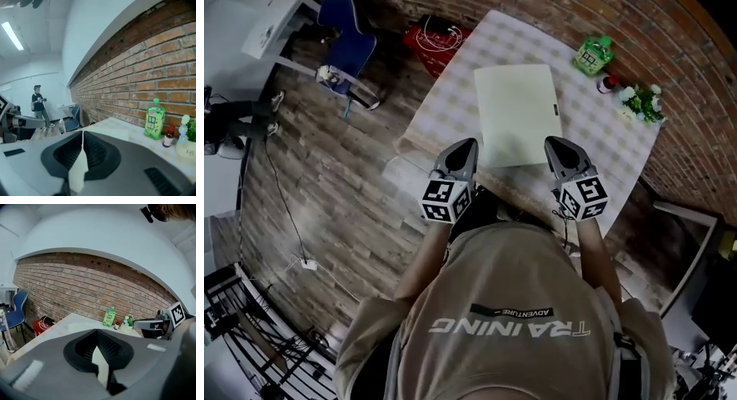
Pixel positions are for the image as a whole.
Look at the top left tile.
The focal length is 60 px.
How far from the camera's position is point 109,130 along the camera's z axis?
363 millimetres

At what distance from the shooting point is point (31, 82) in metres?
1.821

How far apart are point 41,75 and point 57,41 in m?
1.549

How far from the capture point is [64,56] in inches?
65.80

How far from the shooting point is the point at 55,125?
2.007 meters

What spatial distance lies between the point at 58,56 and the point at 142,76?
134.07 inches

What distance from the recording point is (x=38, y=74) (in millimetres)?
1977

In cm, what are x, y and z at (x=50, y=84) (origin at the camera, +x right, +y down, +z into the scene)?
(-196.6, -57.8, 227.1)

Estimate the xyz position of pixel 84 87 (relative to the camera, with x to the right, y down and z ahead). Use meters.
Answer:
(-0.259, -0.192, 1.197)

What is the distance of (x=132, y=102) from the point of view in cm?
46.4

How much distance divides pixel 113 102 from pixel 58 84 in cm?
264.8

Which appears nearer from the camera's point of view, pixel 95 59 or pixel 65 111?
pixel 95 59

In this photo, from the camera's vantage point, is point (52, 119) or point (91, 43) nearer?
point (91, 43)

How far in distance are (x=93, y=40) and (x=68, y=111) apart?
2.791 m

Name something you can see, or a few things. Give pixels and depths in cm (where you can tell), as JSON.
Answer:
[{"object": "person", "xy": [37, 101]}, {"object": "folder", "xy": [119, 132], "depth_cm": 33.0}]

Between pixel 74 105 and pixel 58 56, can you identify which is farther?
pixel 58 56

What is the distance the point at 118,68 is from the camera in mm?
514

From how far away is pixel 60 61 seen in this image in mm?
2445
